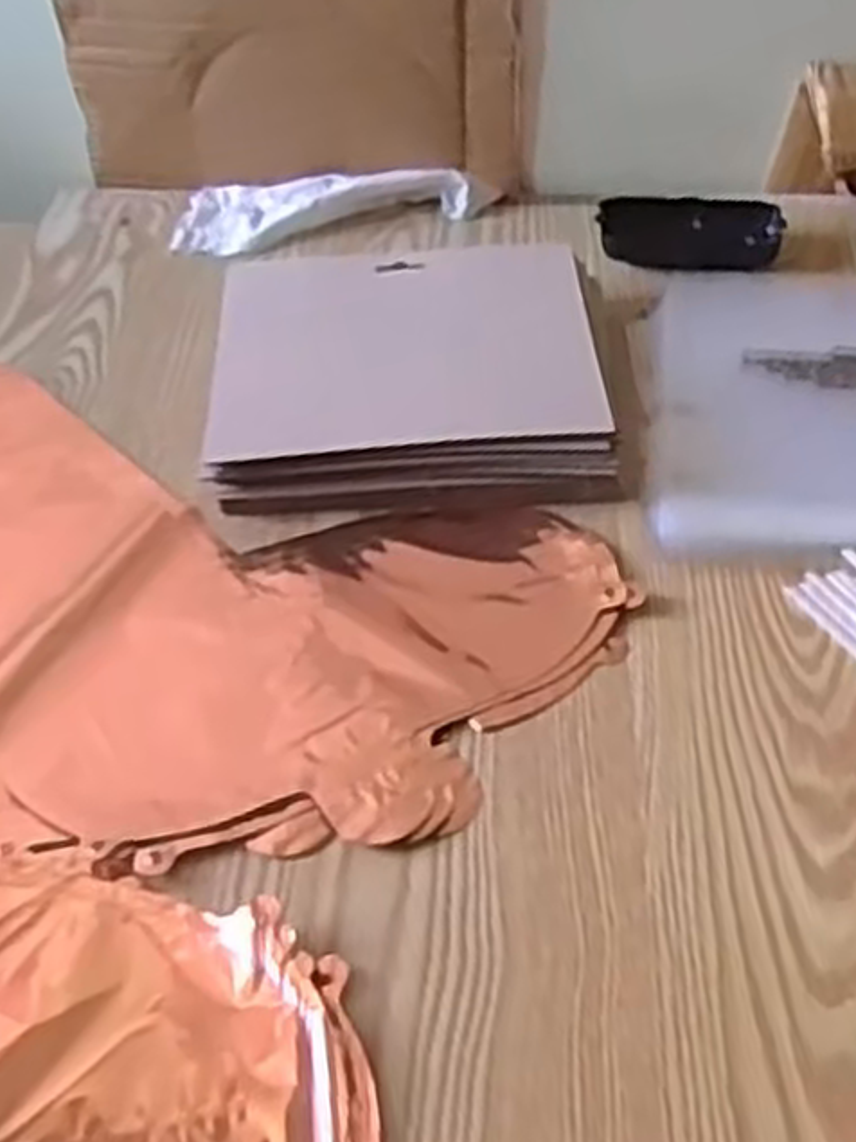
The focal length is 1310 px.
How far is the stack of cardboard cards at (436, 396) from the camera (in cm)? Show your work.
Opposite edges: (206, 420), (611, 394)
Physical span ≈ 20.9 cm
Span in the image = √((611 - 206)² + (420 - 394)²) = 406 px
Depth = focal length · physical span / span in the image = 1310 · 20.9 / 406 = 67.4 cm
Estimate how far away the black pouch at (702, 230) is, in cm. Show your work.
Opposite edges: (599, 232), (784, 235)
Physical span ≈ 11.4 cm
Span in the image = √((784 - 599)² + (235 - 232)²) = 185 px
Depth = focal length · physical span / span in the image = 1310 · 11.4 / 185 = 80.7 cm
